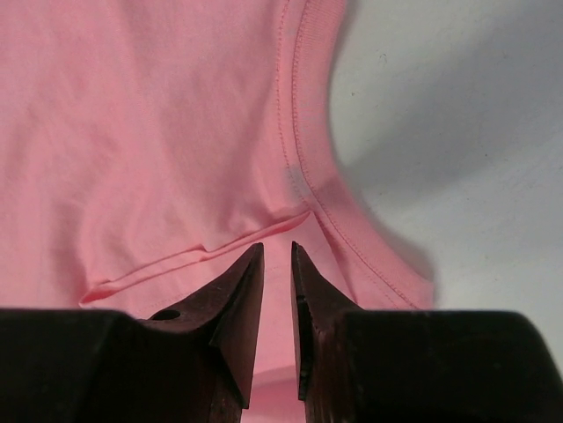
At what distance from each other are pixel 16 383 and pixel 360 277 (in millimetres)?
165

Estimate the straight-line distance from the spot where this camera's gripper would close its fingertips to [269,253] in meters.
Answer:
0.028

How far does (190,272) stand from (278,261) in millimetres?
59

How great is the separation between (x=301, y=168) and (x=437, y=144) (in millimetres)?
62

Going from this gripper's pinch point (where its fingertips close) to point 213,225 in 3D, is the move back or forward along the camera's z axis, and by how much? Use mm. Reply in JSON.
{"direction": "forward", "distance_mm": 25}

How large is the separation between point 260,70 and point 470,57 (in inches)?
3.37

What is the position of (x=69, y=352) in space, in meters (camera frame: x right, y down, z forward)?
(-0.020, 0.013, 0.032)

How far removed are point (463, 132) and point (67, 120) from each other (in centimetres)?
19.2

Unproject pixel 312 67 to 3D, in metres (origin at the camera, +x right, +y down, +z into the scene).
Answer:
(0.010, -0.059, 0.144)

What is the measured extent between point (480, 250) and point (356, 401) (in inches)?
6.56

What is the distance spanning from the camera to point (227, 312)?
7.8 centimetres

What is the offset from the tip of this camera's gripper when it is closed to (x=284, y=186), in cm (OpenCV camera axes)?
(0.3, -3.0, 2.2)

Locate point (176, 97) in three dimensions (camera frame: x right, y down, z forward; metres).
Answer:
(-0.048, -0.048, 0.146)

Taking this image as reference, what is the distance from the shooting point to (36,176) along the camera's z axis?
193 millimetres

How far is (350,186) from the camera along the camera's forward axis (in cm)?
16.8

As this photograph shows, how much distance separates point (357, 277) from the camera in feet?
0.598

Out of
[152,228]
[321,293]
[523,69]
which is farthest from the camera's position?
[152,228]

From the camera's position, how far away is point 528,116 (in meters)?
0.142

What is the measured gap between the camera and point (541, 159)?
0.148 meters

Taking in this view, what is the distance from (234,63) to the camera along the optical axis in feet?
0.477

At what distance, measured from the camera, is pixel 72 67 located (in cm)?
16.5

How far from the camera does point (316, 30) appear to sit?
13.7 centimetres

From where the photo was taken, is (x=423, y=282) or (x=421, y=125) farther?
(x=423, y=282)

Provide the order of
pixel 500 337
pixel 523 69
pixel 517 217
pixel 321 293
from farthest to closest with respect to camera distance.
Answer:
pixel 517 217
pixel 523 69
pixel 321 293
pixel 500 337

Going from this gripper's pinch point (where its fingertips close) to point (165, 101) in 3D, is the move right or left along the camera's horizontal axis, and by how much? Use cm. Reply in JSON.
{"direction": "left", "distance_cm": 4.7}

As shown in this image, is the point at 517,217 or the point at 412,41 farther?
the point at 517,217
